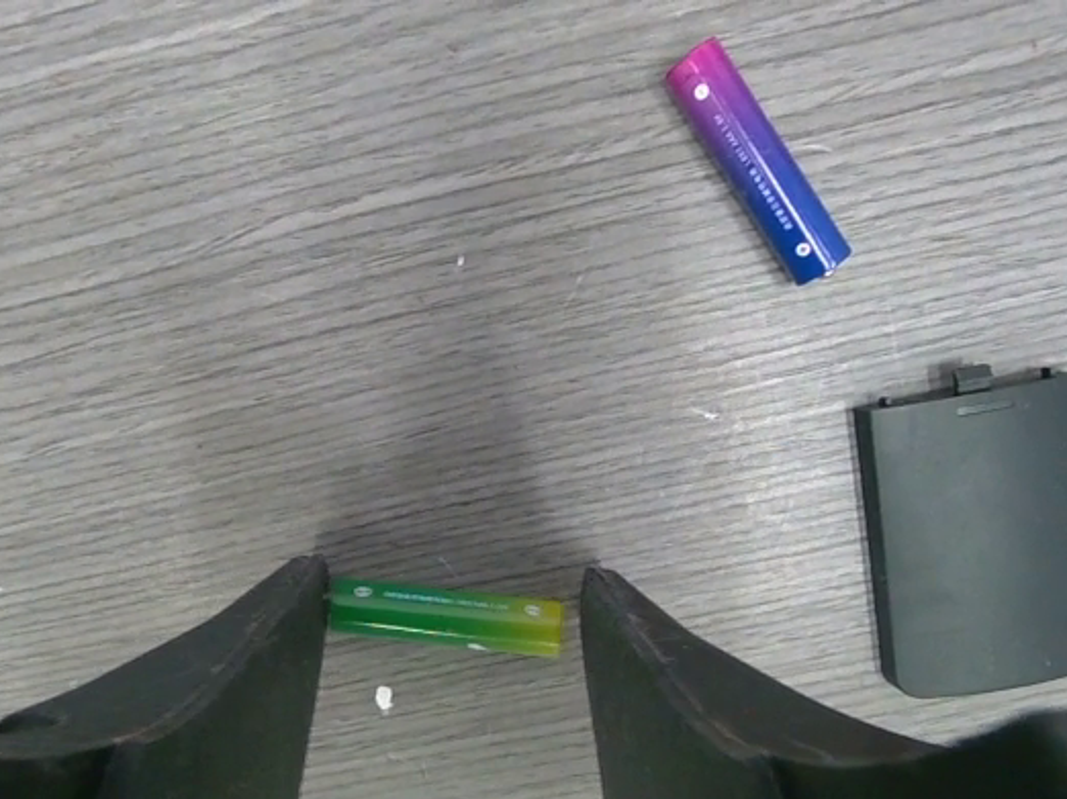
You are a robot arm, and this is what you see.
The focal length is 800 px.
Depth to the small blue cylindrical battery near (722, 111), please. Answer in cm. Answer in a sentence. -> The small blue cylindrical battery near (722, 111) appears at a camera distance of 12.9 centimeters.
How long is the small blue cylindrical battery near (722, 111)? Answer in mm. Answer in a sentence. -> Taking its longest dimension, the small blue cylindrical battery near (722, 111) measures about 42 millimeters.
